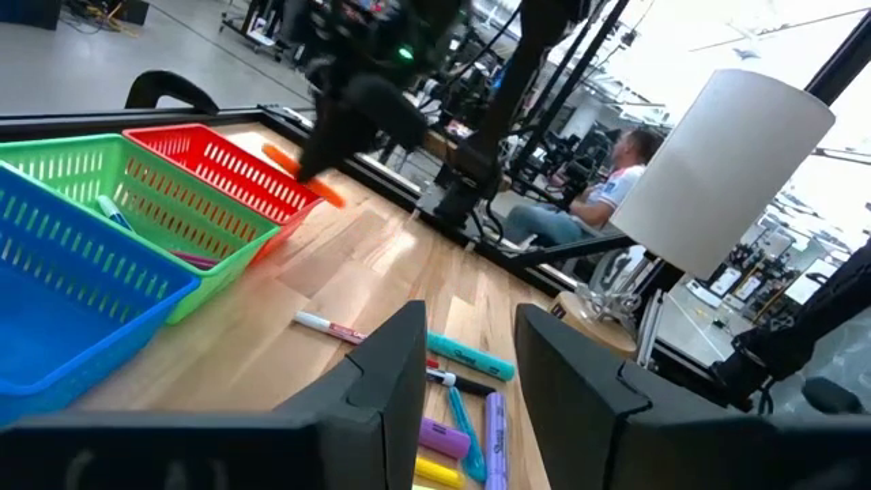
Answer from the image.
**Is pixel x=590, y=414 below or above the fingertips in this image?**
In the image, pixel x=590, y=414 is below the fingertips.

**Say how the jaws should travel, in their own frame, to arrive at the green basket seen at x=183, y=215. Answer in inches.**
The gripper should go 8.9 inches left, 1.7 inches down and 10.1 inches forward.

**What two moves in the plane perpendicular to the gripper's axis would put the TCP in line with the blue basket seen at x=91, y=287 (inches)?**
Aligning the claw with the blue basket seen at x=91, y=287 in the tool frame takes 8.8 inches left and 2.3 inches down.

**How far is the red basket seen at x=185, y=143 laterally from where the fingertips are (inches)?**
Something like 10.5 inches left.

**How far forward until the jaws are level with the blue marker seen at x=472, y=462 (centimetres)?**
I'd say 15.8 centimetres.

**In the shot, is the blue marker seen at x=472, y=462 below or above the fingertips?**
The blue marker seen at x=472, y=462 appears below the fingertips in the shot.

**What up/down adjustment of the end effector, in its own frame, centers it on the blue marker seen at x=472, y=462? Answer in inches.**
The up/down offset of the blue marker seen at x=472, y=462 from the tool axis, in the end effector's frame, is 8.1 inches down.

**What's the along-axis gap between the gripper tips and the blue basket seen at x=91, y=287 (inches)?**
5.7 inches.

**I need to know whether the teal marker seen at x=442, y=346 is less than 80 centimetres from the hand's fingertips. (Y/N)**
Y

